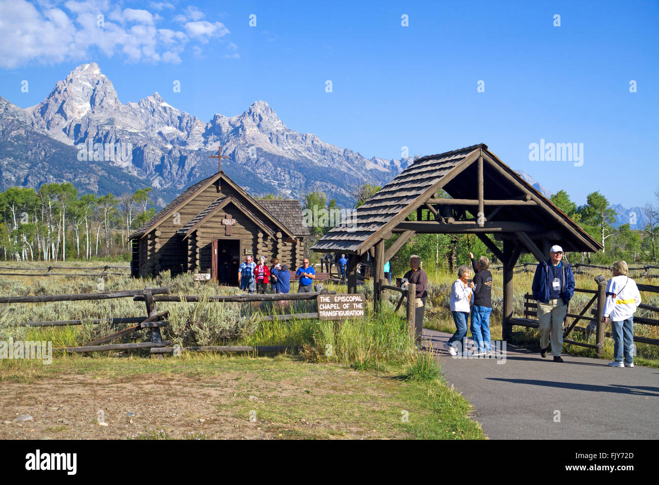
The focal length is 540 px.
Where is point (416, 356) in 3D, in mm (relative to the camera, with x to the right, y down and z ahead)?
(1482, 1929, 9195)

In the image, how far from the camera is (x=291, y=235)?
28.2m

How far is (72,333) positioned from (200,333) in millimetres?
2573

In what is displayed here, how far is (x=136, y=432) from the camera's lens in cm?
545

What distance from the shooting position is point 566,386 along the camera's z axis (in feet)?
26.5

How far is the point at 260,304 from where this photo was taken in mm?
11664

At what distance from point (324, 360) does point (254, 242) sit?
705 inches

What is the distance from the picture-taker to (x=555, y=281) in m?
9.75

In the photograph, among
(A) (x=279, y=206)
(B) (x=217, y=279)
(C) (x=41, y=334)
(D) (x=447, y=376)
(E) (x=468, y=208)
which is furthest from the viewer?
(A) (x=279, y=206)

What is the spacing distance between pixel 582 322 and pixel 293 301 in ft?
22.0

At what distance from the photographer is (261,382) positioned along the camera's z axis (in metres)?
8.00

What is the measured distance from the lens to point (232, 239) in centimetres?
2634

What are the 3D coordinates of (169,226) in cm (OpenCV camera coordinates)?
(-827, -82, 2795)

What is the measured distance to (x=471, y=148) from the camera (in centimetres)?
1126

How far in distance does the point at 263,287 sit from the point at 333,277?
11529mm

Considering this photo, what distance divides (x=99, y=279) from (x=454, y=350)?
23.1 m

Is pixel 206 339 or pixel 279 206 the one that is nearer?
pixel 206 339

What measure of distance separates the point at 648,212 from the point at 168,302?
5172 cm

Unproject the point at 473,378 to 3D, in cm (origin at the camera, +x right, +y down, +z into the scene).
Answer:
(230, 217, 867)

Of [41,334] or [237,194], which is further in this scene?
[237,194]

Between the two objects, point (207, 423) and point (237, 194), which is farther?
point (237, 194)

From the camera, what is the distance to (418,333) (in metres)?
10.6
